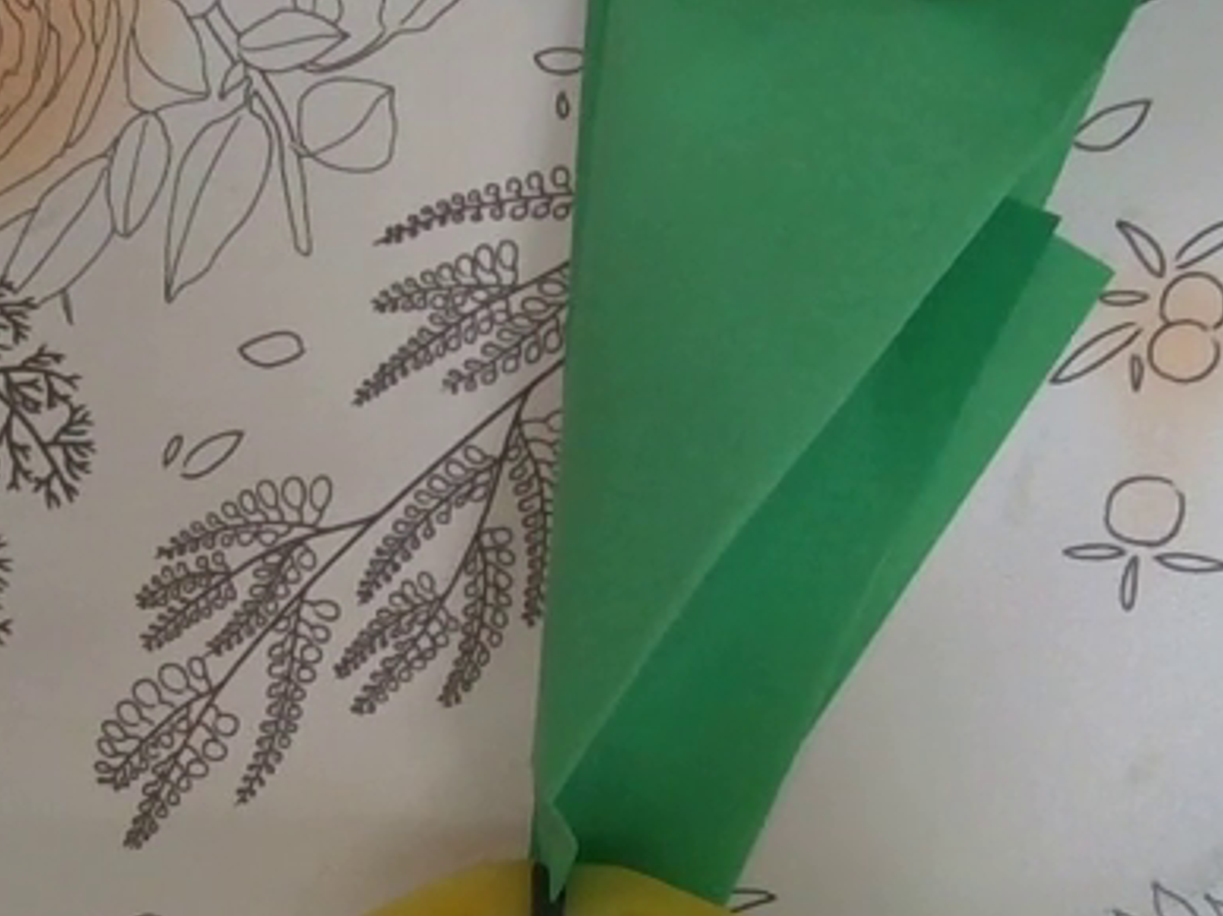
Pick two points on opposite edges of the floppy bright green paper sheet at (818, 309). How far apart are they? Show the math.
Actual size ~ 3.9 cm
Edge pixels: (577, 292), (1072, 327)
Apparent size = sqrt((1072 - 577)**2 + (327 - 292)**2) = 496 px
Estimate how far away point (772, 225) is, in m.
0.089
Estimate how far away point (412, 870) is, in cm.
9.9
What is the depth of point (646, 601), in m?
0.089
